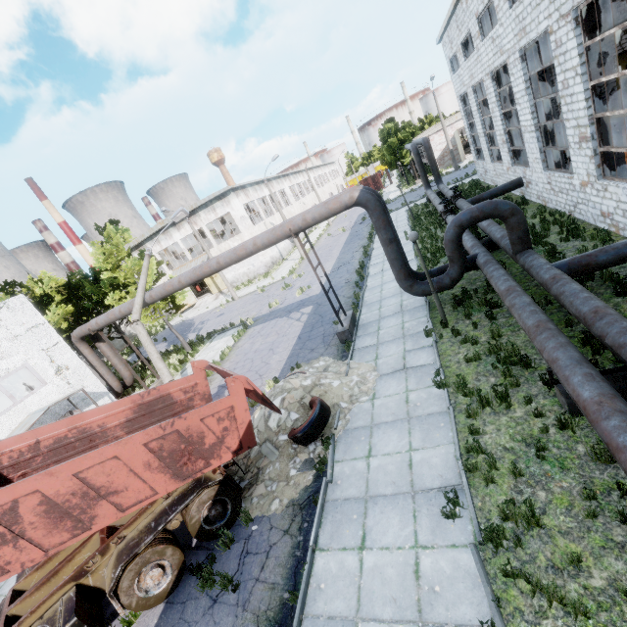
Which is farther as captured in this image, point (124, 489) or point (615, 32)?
point (615, 32)

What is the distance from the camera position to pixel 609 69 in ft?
32.7

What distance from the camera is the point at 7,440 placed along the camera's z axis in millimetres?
7277

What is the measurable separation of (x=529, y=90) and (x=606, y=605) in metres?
17.4

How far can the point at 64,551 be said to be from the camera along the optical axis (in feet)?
23.8

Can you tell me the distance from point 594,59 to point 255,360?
668 inches

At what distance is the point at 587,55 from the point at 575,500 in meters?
12.4

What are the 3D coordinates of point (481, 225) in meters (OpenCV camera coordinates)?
(7.65, -3.99, 14.27)

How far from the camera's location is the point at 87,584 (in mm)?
6418

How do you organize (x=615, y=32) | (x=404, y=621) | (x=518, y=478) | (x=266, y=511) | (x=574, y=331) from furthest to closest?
(x=615, y=32) → (x=574, y=331) → (x=266, y=511) → (x=518, y=478) → (x=404, y=621)

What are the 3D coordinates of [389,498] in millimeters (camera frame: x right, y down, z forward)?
(1554, 3781, 6418)

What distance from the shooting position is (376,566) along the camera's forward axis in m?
5.45

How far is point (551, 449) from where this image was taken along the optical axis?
5.79 meters

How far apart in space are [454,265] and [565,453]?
664 centimetres

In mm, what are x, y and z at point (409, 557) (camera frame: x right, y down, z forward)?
(1642, 4160, 5336)

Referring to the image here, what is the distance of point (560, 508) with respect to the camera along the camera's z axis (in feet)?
16.3

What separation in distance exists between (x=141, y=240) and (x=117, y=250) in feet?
69.8

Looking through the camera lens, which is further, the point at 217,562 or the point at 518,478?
the point at 217,562

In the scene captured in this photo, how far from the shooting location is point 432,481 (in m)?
6.26

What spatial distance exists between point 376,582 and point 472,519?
6.31ft

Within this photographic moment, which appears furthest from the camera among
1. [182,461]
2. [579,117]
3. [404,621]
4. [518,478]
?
[579,117]

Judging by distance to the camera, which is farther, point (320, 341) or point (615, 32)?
point (615, 32)

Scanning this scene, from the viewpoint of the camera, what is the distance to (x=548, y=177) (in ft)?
47.5
